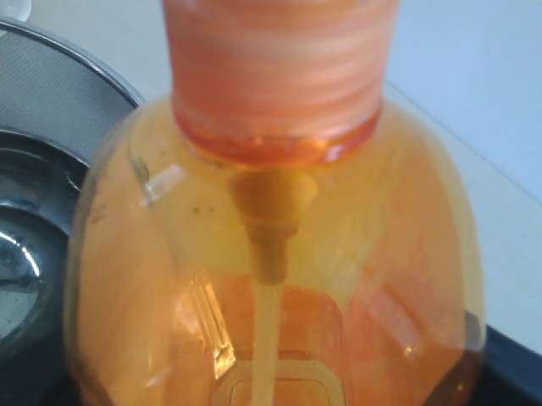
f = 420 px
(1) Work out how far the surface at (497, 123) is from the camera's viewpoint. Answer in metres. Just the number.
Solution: 0.413
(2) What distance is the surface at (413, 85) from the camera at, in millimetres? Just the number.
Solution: 431
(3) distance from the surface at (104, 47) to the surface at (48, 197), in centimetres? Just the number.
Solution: 15.2
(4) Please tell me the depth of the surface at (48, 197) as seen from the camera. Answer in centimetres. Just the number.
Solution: 21.5
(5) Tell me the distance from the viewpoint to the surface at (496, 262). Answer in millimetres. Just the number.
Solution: 378
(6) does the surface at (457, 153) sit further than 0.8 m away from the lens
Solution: nope
